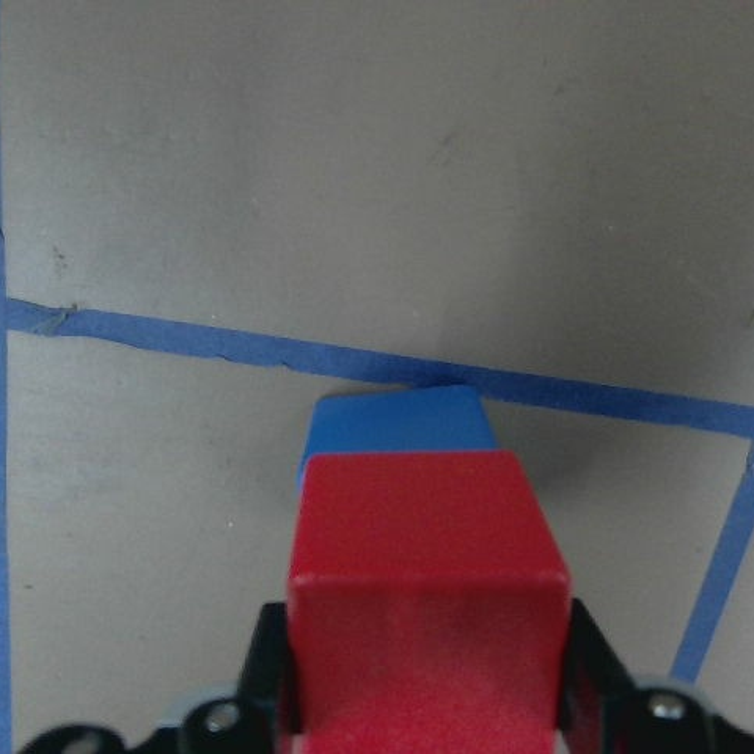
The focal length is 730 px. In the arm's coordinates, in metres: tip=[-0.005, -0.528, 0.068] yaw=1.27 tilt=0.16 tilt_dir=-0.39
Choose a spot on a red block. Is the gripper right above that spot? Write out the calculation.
Red block: pixel (431, 577)
Spot straight below the gripper: (419, 639)
Offset right in the image ≈ 0.001 m
Offset up in the image ≈ 0.031 m
Image right, in the arm's axes = (cos(yaw), sin(yaw)) = (cos(1.27), sin(1.27)) = (0.296, 0.955)
Image up, in the arm's axes = (-sin(yaw), cos(yaw)) = (-0.955, 0.296)
Move = offset right · image right + offset up · image up = 0.001 · (0.296, 0.955) + 0.031 · (-0.955, 0.296) = (-0.029, 0.010) m
Goal = tip + move = (-0.005, -0.528) + (-0.029, 0.010) = (-0.034, -0.518) m
Length of the move = √((-0.029)² + 0.010²) = 0.031 m
Lined up (within 0.02 m)? 0.031 ≥ 0.02, so no
